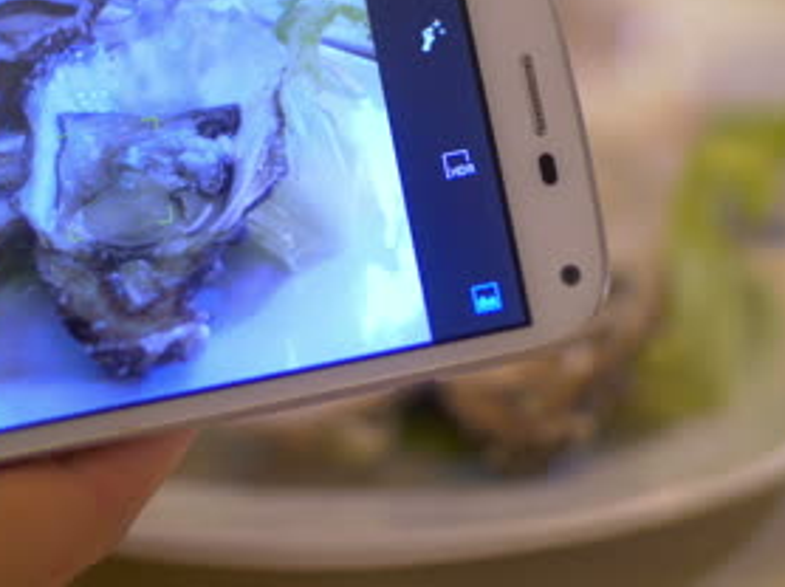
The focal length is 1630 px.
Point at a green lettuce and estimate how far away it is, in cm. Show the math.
Location: (715, 266)
Edges: (673, 419), (760, 111)
Size in pixels = √((760 - 673)² + (419 - 111)²) = 320 px
True size ≈ 9.3 cm
Distance from the camera = focal length × true size / size in pixels = 1630 × 9.3 / 320 = 47.4 cm
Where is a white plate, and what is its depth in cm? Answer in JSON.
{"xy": [633, 481], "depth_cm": 40.8}
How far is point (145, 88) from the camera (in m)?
0.385
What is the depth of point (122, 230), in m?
0.379
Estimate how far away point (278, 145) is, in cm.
38.4
